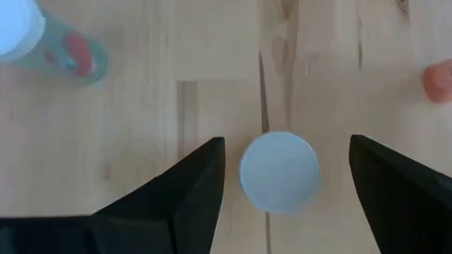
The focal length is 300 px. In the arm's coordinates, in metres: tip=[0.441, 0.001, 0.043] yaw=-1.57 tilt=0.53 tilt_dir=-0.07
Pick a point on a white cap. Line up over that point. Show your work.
White cap: pixel (7, 18)
Going straight down, the gripper lands at: (283, 151)
Offset right in the picture ≈ -0.093 m
Offset up in the picture ≈ 0.041 m
Picture right, in the arm's axes = (cos(yaw), sin(yaw)) = (cos(-1.57), sin(-1.57)) = (0.001, -1.000)
Picture up, in the arm's axes = (-sin(yaw), cos(yaw)) = (1.000, 0.001)
Move = offset right × picture right + offset up × picture up = -0.093 × (0.001, -1.000) + 0.041 × (1.000, 0.001) = (0.041, 0.093) m
New position = tip + move = (0.441, 0.001) + (0.041, 0.093) = (0.482, 0.094) m
Length of the move = √(0.041² + 0.093²) = 0.102 m
Lined up before moving (within 0.02 m)? 0.102 ≥ 0.02, so no
